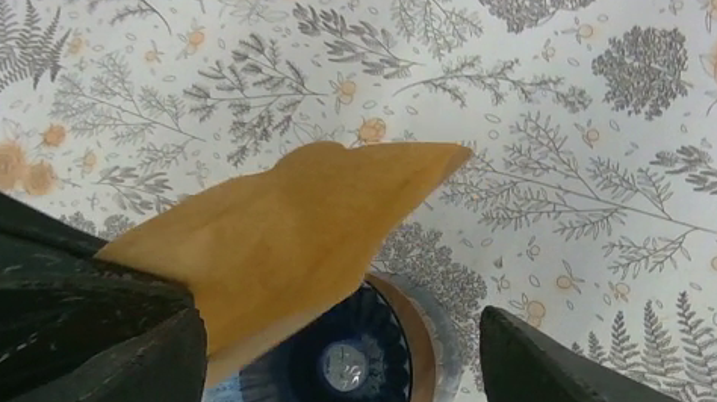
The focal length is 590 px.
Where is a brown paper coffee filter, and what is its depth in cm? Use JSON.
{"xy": [271, 247], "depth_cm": 16.3}
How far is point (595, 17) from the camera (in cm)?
39.0
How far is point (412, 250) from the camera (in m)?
0.40
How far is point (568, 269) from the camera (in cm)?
37.0
